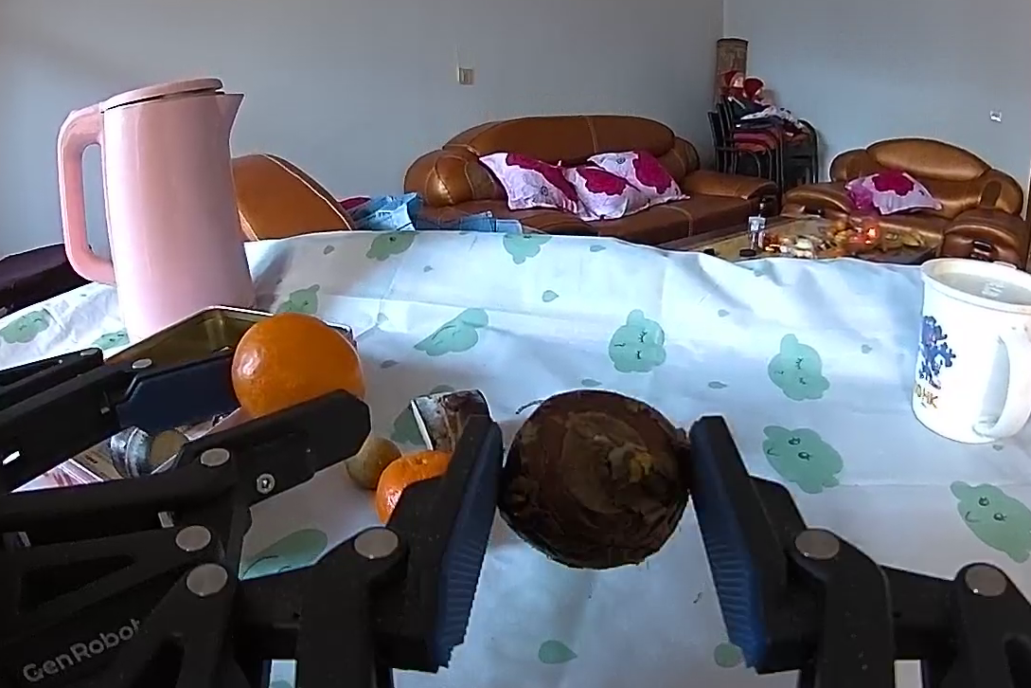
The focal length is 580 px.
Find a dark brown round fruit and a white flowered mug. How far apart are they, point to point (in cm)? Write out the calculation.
Dark brown round fruit: pixel (596, 465), depth ~ 10.8 cm
White flowered mug: pixel (986, 316), depth ~ 27.3 cm
Difference in the image plane ~ 22.3 cm
Depth difference = 27.3 - 10.8 = 16.5 cm
Straight-line distance = sqrt(difference in the image plane**2 + depth difference**2) = sqrt(22.3**2 + 16.5**2) = 27.7 cm
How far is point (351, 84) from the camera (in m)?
2.530
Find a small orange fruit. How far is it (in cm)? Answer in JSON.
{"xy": [292, 358], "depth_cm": 14.0}
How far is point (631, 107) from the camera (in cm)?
387.9
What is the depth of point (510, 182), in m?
2.635
